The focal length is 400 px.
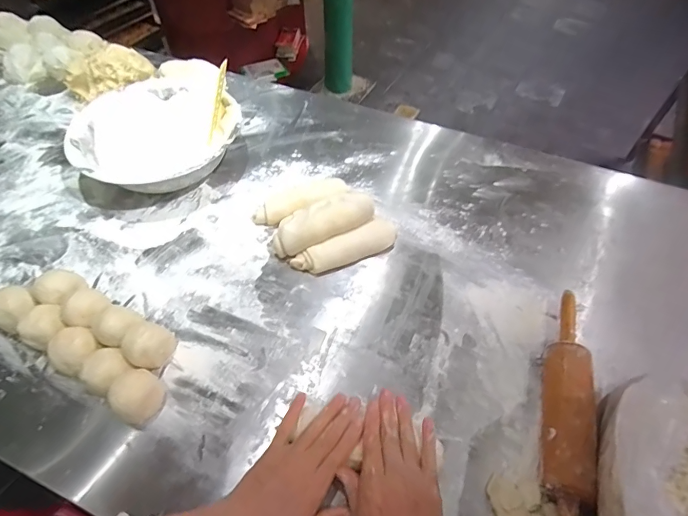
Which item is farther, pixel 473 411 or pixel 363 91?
pixel 363 91

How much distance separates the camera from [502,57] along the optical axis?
2.386 meters

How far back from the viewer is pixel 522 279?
2.001ft

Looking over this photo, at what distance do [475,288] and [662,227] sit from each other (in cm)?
41.7

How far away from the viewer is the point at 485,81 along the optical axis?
89.89 inches

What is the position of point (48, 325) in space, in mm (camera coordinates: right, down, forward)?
(-373, 86, 516)

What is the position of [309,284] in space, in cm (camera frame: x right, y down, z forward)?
(-5.0, 3.9, 59.8)

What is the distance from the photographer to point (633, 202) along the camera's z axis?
761mm

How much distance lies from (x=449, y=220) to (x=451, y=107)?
1762 mm

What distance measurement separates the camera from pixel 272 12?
1.882m

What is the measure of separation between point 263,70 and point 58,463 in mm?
2105

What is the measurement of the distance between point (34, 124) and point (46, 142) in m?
0.088

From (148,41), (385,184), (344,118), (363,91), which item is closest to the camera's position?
(385,184)

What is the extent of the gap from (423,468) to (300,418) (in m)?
0.141

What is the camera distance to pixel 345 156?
765 millimetres

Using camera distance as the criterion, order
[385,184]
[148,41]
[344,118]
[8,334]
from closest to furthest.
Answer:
[8,334] < [385,184] < [344,118] < [148,41]

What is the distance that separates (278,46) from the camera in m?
2.307

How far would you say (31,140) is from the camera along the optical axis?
0.787 metres

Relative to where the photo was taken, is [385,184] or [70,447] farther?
[385,184]

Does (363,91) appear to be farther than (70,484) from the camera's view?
Yes

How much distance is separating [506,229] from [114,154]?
2.322 feet

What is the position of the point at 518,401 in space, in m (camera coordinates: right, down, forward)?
(0.216, 0.177, 0.503)

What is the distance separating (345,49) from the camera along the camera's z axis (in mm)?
2094
